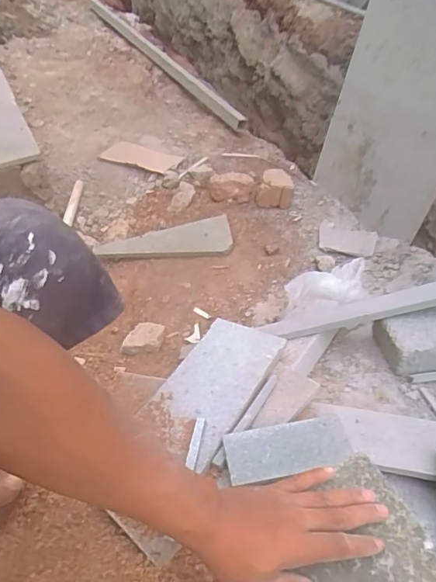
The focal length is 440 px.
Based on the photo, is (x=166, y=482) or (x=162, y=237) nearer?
(x=166, y=482)

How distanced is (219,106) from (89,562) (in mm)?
1326

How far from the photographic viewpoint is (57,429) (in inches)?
11.63

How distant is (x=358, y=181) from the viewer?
1.774 meters

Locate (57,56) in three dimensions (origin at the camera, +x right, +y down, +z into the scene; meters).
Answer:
(-0.708, -1.032, 1.981)

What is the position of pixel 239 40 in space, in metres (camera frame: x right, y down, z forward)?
(0.121, -1.411, 2.519)

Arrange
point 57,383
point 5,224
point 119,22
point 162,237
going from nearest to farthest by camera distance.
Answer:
point 57,383, point 5,224, point 162,237, point 119,22

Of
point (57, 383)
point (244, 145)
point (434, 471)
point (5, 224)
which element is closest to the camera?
point (57, 383)

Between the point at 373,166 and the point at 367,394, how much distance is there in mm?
1324

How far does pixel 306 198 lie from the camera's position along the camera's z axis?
1101mm

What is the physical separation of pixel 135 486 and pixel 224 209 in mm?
818

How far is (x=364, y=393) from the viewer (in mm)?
638

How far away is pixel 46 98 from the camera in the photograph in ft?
5.164

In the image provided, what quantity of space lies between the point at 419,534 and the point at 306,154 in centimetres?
201.8

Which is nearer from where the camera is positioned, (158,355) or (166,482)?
(166,482)

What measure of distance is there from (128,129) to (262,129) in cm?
127.0

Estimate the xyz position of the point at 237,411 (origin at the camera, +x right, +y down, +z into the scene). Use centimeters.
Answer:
(2.6, 16.0, 58.4)

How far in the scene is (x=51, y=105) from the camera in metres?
1.540

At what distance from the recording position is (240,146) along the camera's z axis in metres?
1.342

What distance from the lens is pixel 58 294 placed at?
357 mm

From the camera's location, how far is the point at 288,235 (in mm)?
1007

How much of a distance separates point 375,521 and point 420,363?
28.9 centimetres

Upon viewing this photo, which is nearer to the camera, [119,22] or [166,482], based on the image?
[166,482]
